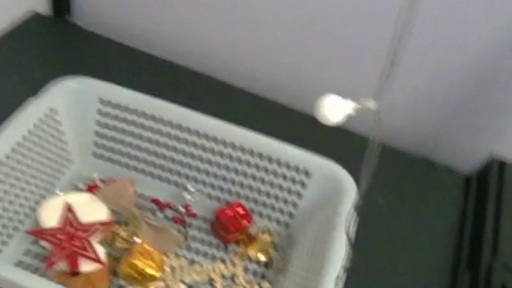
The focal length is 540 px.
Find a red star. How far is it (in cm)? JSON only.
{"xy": [70, 240], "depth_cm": 55.1}
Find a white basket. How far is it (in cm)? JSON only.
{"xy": [86, 127], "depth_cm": 62.4}
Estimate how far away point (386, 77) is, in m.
0.782
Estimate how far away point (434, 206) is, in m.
0.708
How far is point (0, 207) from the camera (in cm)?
53.3
